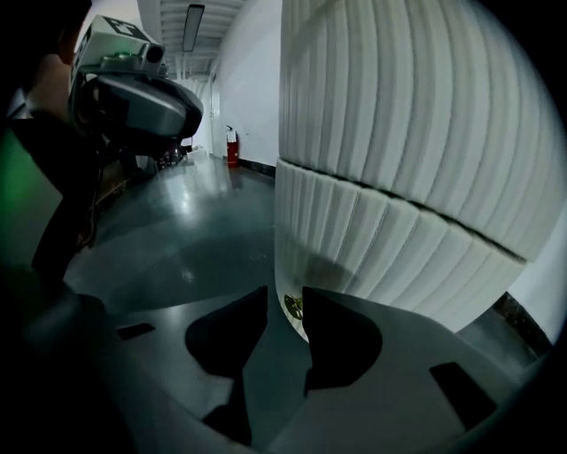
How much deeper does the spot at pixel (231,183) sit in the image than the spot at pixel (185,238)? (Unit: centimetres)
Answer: 53.9
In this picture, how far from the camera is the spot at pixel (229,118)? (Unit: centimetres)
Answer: 145.1
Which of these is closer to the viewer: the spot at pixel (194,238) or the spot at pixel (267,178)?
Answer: spot at pixel (194,238)
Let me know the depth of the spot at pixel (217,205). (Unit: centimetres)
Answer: 65.8
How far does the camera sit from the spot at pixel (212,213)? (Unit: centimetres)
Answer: 58.8
